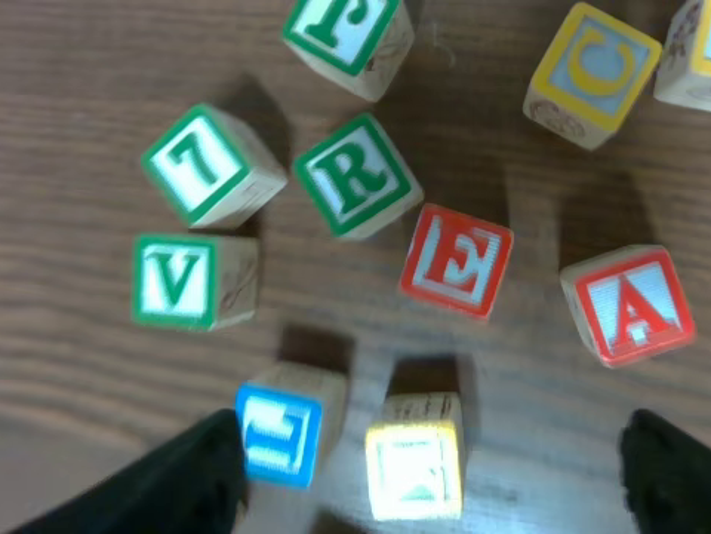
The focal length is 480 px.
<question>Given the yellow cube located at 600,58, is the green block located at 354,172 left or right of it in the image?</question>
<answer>Left</answer>
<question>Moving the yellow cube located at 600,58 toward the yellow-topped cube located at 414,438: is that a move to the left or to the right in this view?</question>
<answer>Left</answer>
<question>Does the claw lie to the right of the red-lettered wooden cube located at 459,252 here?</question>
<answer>Nope</answer>
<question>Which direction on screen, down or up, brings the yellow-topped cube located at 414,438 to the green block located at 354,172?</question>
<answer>Up</answer>
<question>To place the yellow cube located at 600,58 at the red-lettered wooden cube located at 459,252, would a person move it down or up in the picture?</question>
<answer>Down</answer>
